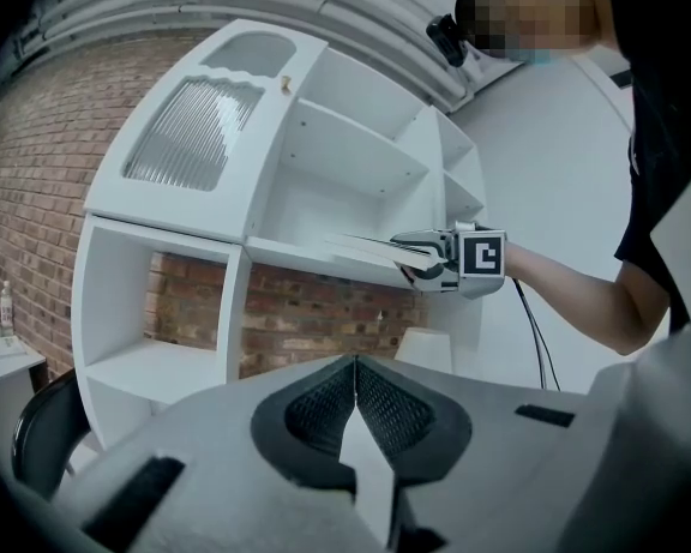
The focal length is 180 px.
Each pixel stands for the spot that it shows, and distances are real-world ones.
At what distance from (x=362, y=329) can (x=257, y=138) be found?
2.095 feet

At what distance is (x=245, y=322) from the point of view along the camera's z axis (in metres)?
0.497

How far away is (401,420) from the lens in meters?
0.069

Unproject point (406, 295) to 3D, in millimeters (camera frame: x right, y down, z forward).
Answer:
(263, 85, 762)

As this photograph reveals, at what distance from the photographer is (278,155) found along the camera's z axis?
394 mm

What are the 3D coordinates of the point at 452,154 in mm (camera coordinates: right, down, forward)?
(484, -555, 644)

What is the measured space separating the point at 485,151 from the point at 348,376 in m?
1.393

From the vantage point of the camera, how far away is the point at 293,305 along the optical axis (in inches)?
22.11

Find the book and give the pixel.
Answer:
[371, 250]

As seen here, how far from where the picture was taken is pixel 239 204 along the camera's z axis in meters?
0.226

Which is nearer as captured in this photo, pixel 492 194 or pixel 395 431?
pixel 395 431

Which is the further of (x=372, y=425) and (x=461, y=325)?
(x=461, y=325)

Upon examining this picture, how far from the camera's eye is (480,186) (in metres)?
0.552

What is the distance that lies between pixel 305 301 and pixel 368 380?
506mm

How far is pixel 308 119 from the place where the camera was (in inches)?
12.72

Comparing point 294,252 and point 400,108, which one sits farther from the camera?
point 400,108

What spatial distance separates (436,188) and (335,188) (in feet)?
1.045

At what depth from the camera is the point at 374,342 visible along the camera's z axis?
2.251 feet
